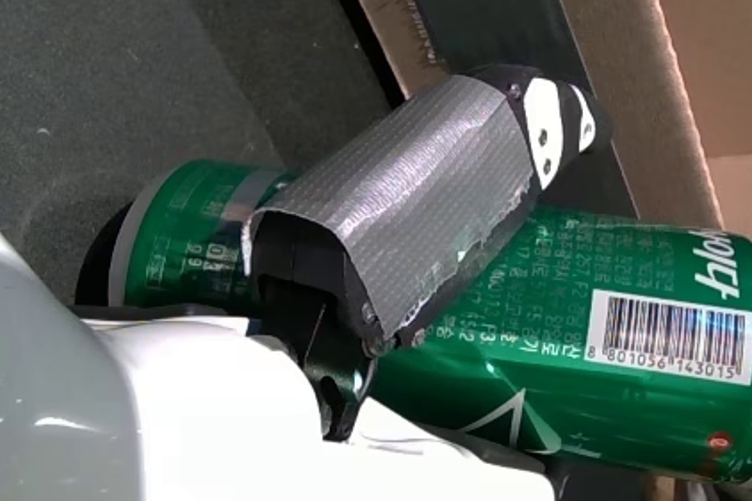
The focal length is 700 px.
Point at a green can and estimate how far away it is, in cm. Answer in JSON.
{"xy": [574, 325], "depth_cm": 12.0}
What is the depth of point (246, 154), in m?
0.195
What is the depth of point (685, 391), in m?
0.119
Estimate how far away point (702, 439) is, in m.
0.118
